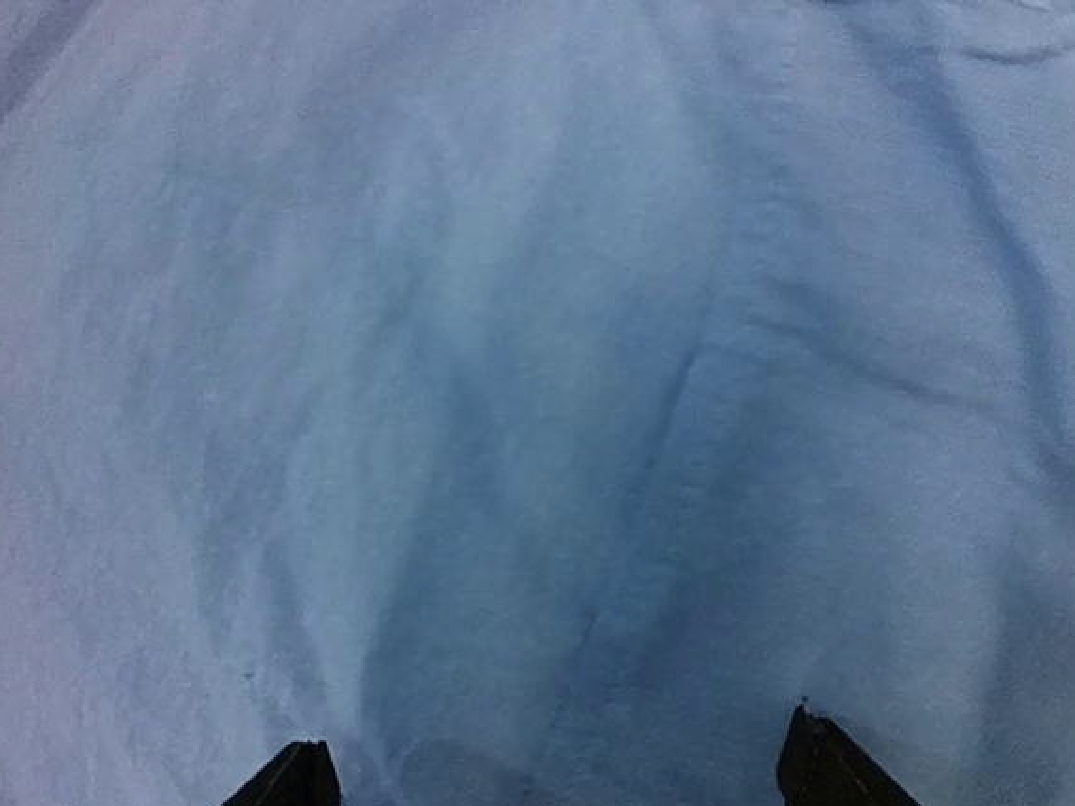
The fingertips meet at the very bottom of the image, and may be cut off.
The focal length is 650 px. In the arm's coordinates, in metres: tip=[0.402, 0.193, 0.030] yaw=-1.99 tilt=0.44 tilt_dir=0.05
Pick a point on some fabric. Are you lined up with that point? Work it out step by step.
Fabric: at (502, 398)
Going straight down, the gripper lands at: (566, 729)
Offset right in the image ≈ -0.011 m
Offset up in the image ≈ 0.060 m
Image right, in the arm's axes = (cos(yaw), sin(yaw)) = (cos(-1.99), sin(-1.99)) = (-0.407, -0.913)
Image up, in the arm's axes = (-sin(yaw), cos(yaw)) = (0.913, -0.407)
Move = offset right × image right + offset up × image up = -0.011 × (-0.407, -0.913) + 0.060 × (0.913, -0.407) = (0.059, -0.014) m
Target = tip + move = (0.402, 0.193) + (0.059, -0.014) = (0.461, 0.179) m
Length of the move = √(0.059² + (-0.014)²) = 0.061 m
Lined up (within 0.02 m)? 0.061 ≥ 0.02, so no
